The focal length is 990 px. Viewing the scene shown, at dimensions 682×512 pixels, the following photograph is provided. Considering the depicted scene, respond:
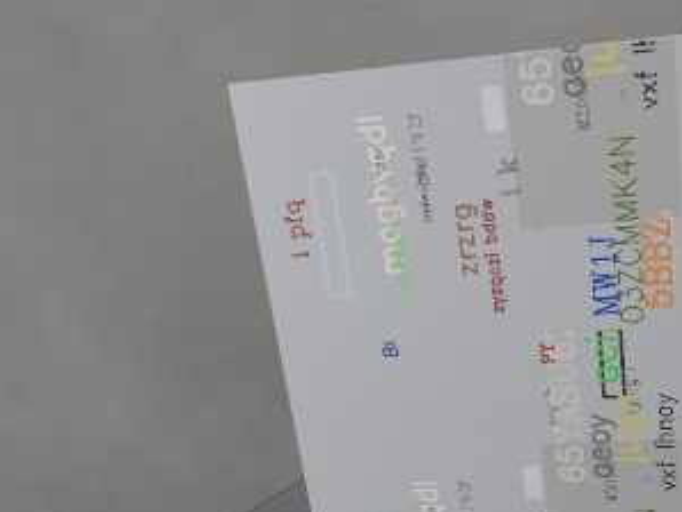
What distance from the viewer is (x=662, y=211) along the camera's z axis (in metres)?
0.187

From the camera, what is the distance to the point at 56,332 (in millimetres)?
225

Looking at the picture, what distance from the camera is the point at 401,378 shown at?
21.2 centimetres

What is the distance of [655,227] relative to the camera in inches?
7.43
